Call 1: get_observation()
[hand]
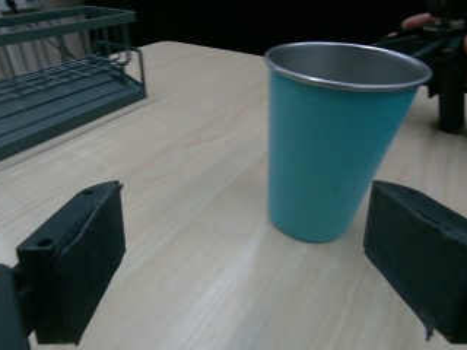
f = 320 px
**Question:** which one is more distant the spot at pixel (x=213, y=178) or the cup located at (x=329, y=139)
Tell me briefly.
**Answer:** The spot at pixel (x=213, y=178), by depth.

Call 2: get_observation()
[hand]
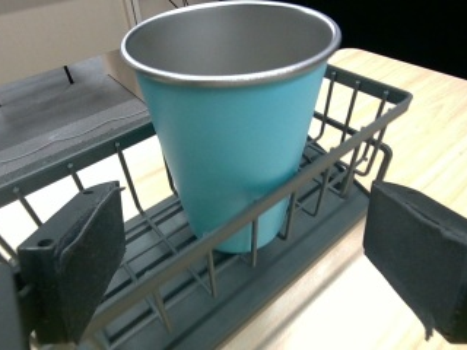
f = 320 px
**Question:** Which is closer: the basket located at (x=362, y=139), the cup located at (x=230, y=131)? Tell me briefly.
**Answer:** The cup is closer to the camera.

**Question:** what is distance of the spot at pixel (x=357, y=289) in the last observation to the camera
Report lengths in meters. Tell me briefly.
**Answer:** 0.214 m from the camera.

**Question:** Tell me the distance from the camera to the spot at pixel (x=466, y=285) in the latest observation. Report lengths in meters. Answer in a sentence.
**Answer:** The spot at pixel (x=466, y=285) in the latest observation sits about 0.064 m away.

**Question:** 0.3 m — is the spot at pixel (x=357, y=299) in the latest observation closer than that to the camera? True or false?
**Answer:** true

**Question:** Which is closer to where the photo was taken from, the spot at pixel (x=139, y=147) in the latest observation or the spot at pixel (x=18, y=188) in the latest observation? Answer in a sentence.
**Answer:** The spot at pixel (x=18, y=188) in the latest observation is nearer.

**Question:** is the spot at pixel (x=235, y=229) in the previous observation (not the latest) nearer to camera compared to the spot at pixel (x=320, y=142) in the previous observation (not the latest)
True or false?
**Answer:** false

